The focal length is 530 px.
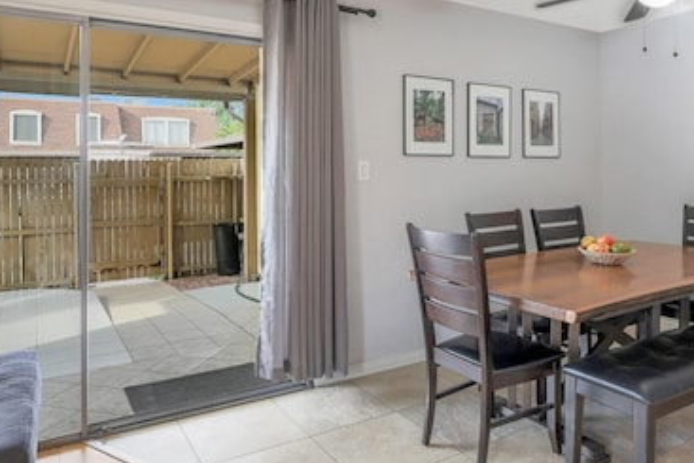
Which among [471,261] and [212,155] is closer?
[471,261]

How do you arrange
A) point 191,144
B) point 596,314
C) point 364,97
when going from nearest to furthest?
point 596,314
point 364,97
point 191,144

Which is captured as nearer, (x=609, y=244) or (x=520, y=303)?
(x=520, y=303)

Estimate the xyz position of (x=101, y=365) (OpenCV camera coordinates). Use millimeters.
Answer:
(-1526, 818, 3465)

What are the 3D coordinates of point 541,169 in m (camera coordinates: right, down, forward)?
(1.53, -0.50, 4.05)

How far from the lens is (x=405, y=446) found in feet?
8.23

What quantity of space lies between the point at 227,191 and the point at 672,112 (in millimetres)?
4678

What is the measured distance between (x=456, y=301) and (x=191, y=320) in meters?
2.96

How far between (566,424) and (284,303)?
57.9 inches

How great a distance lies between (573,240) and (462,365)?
1619 mm

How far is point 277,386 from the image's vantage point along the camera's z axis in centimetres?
314

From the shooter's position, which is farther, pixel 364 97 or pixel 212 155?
pixel 212 155

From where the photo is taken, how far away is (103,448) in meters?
2.59

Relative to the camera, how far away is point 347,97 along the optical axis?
3124mm

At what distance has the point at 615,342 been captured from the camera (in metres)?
3.06

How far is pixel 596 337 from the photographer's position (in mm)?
3009

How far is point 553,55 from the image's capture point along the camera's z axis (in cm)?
401

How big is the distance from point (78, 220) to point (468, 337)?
199cm

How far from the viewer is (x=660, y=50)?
382cm

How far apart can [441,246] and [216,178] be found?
181 inches

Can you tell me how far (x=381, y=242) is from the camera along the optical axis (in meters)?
3.34

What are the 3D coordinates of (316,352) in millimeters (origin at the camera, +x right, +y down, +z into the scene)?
(-161, 656, 3022)

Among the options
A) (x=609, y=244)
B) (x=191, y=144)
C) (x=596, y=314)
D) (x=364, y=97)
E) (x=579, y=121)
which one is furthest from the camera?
(x=191, y=144)
